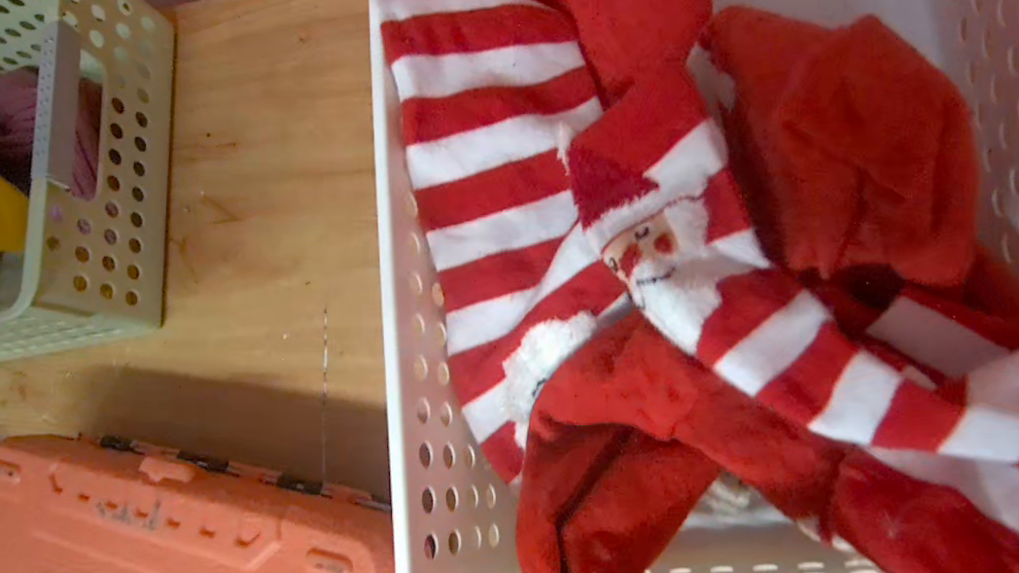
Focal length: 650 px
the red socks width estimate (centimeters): 6.4
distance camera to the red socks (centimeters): 18.0
